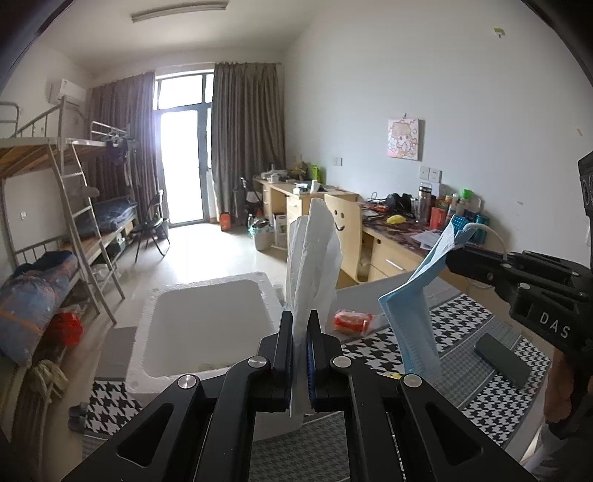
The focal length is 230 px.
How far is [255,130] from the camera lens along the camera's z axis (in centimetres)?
290.1

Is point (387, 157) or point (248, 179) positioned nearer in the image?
point (387, 157)

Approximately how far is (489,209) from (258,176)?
9.039ft

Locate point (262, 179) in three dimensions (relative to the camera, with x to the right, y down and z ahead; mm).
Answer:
(-442, -987, 2721)

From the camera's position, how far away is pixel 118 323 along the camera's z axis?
3.987 feet

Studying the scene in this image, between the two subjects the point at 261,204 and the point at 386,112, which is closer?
the point at 386,112

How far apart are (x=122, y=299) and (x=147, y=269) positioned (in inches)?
21.27

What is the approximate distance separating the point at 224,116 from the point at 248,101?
417 millimetres

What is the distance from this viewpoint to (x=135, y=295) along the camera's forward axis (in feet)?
5.097

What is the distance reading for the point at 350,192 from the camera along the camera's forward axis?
6.192ft

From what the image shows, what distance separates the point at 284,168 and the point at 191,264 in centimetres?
200.1

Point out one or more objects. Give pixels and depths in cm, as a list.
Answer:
- tabletop (478, 315): 40.6 cm
- white foam sheet (313, 259): 11.1 cm
- foam box (202, 326): 27.2 cm

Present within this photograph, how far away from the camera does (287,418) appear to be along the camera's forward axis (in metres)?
0.200

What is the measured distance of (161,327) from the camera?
22.0 cm

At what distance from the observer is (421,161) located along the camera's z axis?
113.6cm

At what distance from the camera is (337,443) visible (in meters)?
0.208

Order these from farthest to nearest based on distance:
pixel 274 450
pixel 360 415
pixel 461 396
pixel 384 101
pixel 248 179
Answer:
pixel 248 179, pixel 384 101, pixel 461 396, pixel 274 450, pixel 360 415

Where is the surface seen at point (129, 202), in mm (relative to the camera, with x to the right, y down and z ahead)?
(-2271, -754, 2398)
